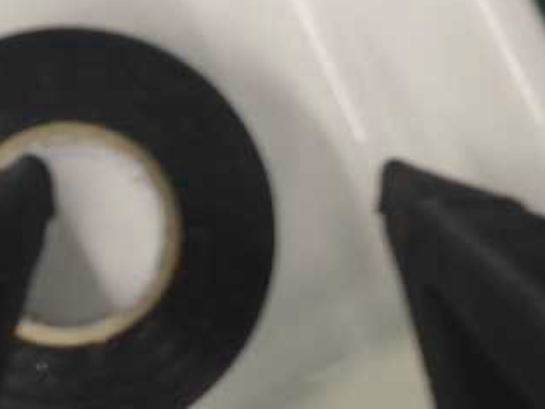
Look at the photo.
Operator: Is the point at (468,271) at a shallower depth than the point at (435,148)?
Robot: Yep.
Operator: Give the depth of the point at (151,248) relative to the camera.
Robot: 20.7 cm.
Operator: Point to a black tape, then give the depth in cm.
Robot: (63,262), 20.4 cm
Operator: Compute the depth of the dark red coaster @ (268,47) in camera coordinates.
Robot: Dark red coaster not found.
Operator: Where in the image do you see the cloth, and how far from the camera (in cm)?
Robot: Not in the image.
